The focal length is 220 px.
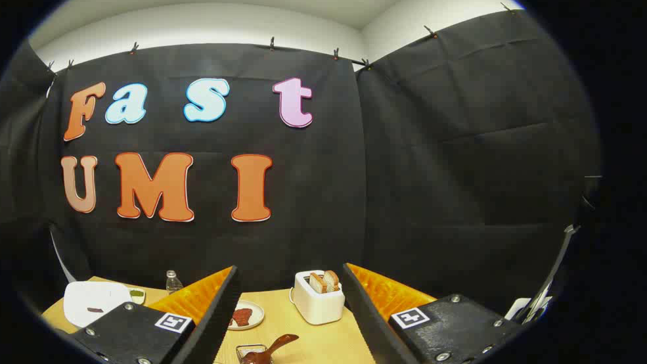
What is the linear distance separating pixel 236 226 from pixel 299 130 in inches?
20.83

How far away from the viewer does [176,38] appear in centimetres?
72.6

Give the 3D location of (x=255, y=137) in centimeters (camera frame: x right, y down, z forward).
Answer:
(-26.9, -20.3, 80.1)

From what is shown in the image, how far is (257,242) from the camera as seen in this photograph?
805 millimetres

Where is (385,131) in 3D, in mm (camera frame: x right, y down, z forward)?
(308, -271, 977)

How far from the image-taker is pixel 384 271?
865 mm

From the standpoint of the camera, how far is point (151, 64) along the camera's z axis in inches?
22.39

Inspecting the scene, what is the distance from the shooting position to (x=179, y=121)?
657mm

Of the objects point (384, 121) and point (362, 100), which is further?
point (362, 100)

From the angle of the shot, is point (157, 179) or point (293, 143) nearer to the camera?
point (157, 179)

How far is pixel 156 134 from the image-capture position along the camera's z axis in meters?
0.613

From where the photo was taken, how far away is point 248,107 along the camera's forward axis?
78.6 cm

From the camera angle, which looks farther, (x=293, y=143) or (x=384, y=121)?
(x=384, y=121)

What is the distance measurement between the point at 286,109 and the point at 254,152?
257 millimetres

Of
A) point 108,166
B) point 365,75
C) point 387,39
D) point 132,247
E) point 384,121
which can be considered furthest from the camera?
point 387,39

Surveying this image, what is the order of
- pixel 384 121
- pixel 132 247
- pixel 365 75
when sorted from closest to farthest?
1. pixel 132 247
2. pixel 384 121
3. pixel 365 75

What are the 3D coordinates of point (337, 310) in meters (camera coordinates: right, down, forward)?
(0.063, 0.445, 0.537)

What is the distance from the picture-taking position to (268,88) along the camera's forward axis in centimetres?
82.3

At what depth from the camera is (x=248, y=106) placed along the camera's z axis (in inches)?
30.94

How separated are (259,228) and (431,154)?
77.9 centimetres

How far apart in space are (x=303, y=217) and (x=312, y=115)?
510 millimetres

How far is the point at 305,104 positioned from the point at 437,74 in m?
0.638

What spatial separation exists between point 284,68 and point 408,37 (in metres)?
1.151
